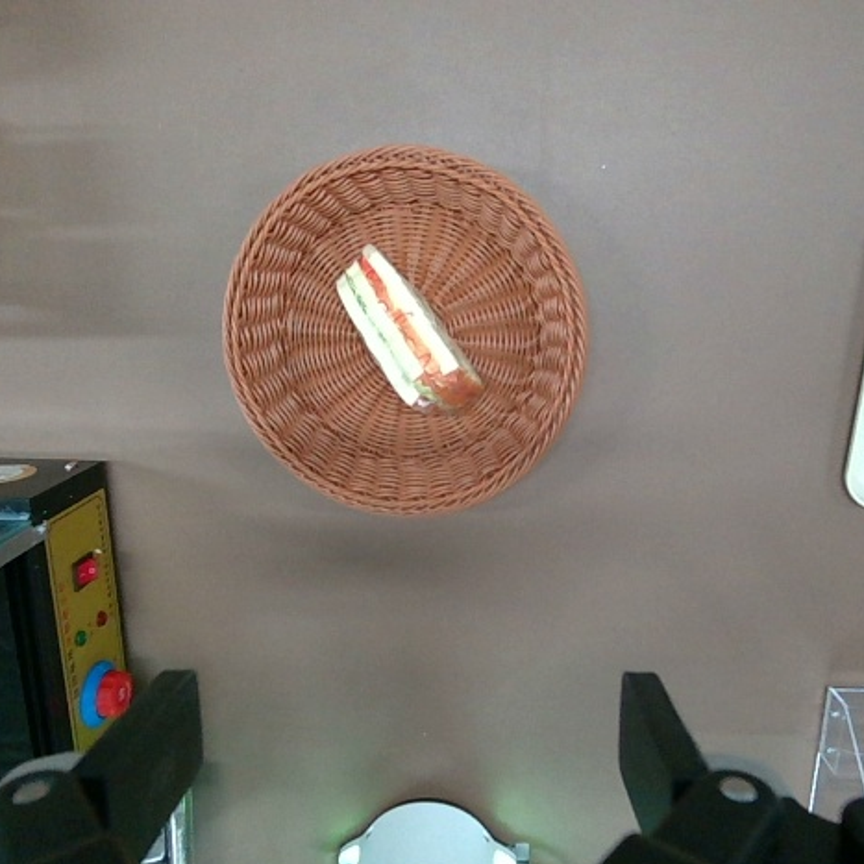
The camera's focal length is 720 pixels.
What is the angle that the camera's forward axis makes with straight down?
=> ~14 degrees
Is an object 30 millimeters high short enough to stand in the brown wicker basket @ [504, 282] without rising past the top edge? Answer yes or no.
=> Yes
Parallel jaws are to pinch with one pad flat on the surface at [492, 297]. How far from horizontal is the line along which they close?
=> ~88 degrees
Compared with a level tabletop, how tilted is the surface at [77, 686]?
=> ~90 degrees
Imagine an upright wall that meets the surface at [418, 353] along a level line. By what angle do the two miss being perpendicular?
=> ~40 degrees
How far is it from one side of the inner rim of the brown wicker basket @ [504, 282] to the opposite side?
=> ~273 millimeters
